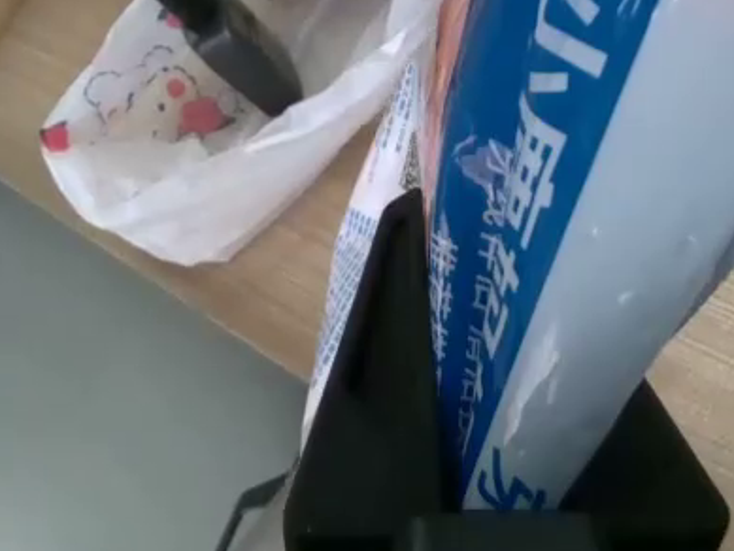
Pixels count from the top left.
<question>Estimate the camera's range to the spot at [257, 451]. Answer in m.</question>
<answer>around 1.281 m</answer>
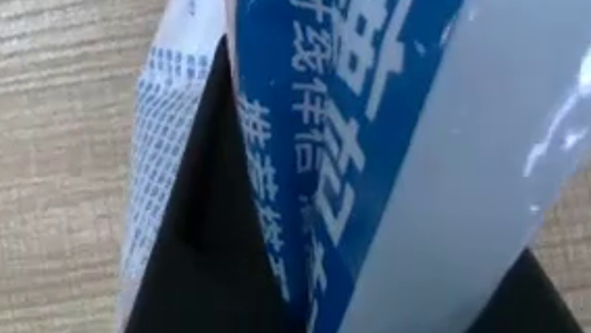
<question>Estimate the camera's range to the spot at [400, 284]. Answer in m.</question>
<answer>around 0.066 m</answer>
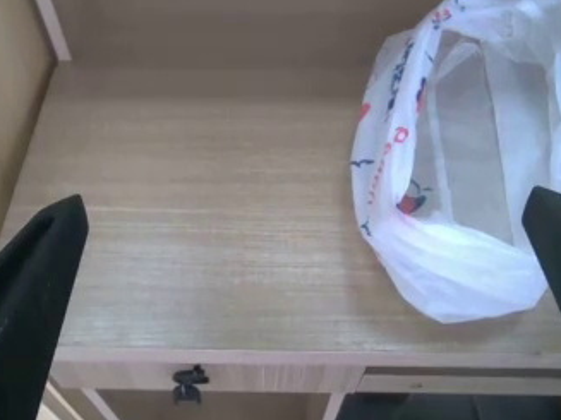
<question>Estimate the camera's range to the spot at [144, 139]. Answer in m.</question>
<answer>around 0.547 m</answer>
